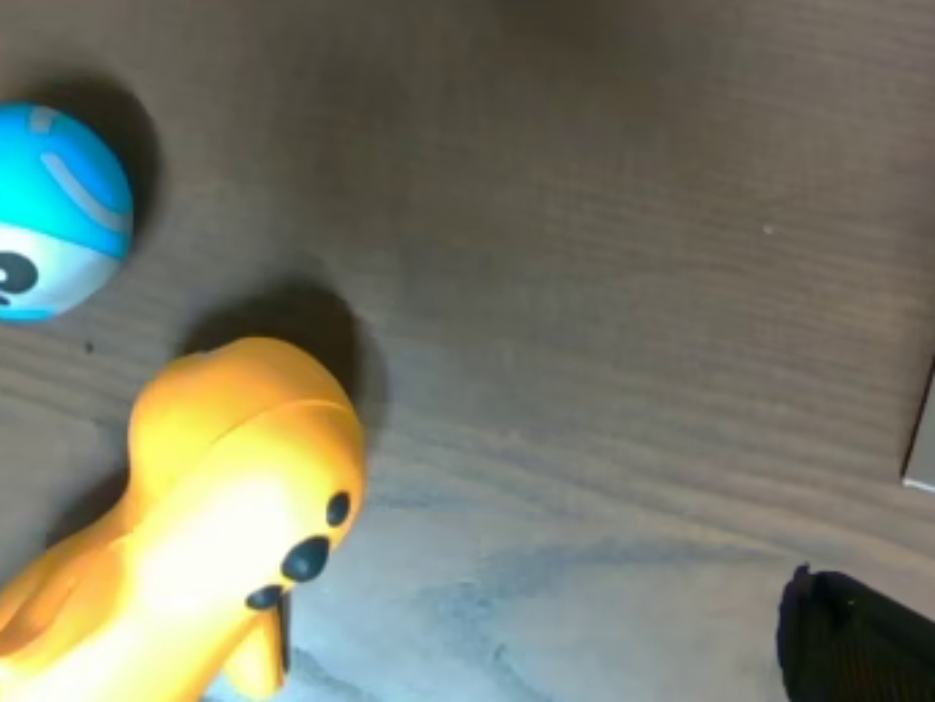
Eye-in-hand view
Before approaching the blue ball toy seen at (x=20, y=194), the arm must first move 3.3 in to the left and 0.0 in up.
To center on the yellow duck-like toy seen at (x=142, y=613), the arm must translate left.
The remaining forward travel before the fingers are even with the blue ball toy seen at (x=20, y=194) is 5.5 in.
In the gripper's forward direction, the gap from the tips to the yellow duck-like toy seen at (x=142, y=613) measures 3.4 in.
